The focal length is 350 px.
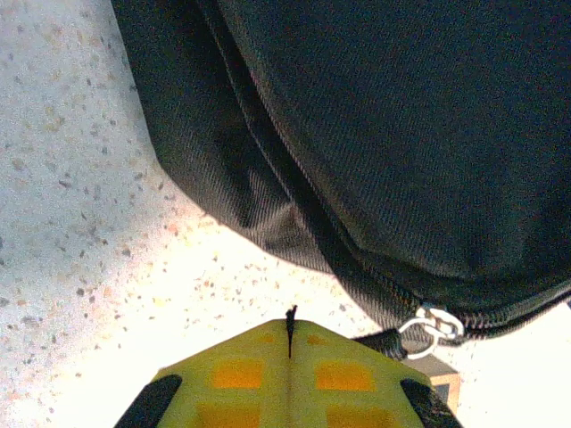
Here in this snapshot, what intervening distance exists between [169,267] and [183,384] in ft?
0.25

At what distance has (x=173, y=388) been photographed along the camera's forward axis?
6.0cm

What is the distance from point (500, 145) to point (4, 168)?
18.3cm

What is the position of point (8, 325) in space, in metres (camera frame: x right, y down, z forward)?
(-0.091, 0.037, 0.112)

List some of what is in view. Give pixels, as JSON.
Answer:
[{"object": "metal zipper ring", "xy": [431, 323]}, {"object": "bag", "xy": [401, 134]}]

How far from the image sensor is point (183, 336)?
136 mm

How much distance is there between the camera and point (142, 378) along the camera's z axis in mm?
131

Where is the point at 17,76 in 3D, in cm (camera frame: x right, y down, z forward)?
(-8.4, -4.3, 10.7)

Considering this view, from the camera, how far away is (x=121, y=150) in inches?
4.76

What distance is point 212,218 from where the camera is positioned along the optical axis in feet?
0.45

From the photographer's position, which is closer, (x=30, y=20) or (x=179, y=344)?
(x=30, y=20)

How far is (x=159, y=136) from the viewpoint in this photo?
0.12 meters

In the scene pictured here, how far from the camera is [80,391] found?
0.403 ft

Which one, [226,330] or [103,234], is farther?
[226,330]

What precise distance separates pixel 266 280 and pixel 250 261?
0.037ft

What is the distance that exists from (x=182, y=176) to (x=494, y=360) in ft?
0.72

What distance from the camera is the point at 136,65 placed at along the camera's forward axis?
11.5 cm

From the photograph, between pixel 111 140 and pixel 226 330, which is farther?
pixel 226 330
